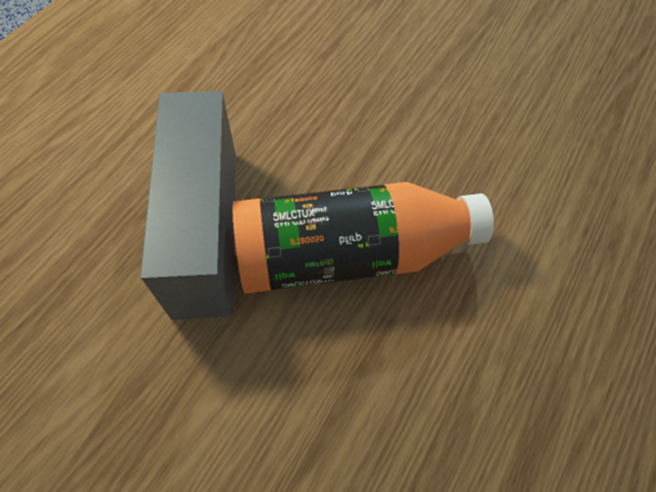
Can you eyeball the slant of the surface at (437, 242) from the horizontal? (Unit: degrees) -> 60
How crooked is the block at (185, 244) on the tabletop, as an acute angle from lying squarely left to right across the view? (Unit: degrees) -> 86
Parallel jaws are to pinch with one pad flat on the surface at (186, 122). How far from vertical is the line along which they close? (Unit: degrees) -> 0
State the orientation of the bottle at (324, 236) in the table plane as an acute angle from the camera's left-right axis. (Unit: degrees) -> 9
